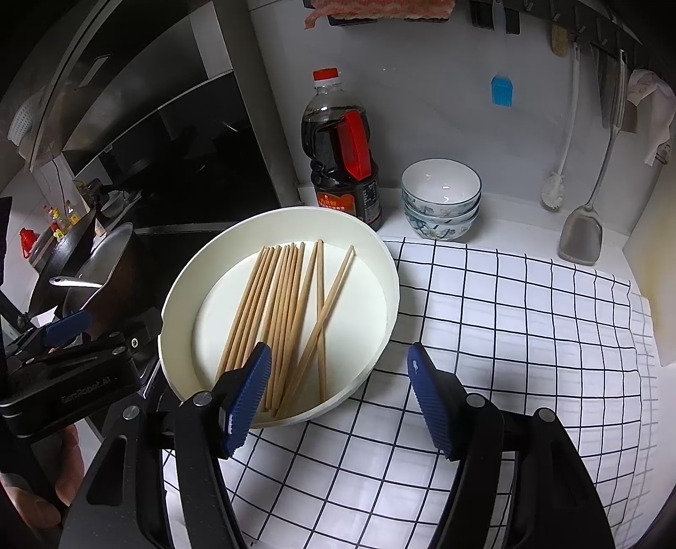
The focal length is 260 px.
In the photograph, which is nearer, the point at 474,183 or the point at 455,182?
the point at 474,183

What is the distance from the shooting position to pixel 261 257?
0.382 m

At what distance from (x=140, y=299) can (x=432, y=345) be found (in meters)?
0.399

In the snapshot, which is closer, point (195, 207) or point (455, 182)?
point (455, 182)

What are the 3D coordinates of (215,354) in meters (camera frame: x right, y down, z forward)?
(-0.157, 0.084, 0.296)

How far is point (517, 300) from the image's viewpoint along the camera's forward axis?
0.963 ft

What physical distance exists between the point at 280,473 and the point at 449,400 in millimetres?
232

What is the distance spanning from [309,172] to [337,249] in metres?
0.199

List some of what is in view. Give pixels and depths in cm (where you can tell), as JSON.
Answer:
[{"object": "cloth", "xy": [507, 330], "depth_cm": 27.6}, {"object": "metal spatula", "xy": [581, 237]}]

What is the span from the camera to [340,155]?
316 millimetres

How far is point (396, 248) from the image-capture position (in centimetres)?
36.7

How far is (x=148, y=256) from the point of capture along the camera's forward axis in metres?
0.328

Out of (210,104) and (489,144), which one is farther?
(489,144)

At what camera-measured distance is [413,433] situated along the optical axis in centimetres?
22.9

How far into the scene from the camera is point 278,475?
21.7cm

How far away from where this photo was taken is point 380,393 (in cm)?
26.2

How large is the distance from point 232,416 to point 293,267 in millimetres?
293

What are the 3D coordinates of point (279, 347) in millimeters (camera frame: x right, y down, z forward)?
(-68, 67, 284)
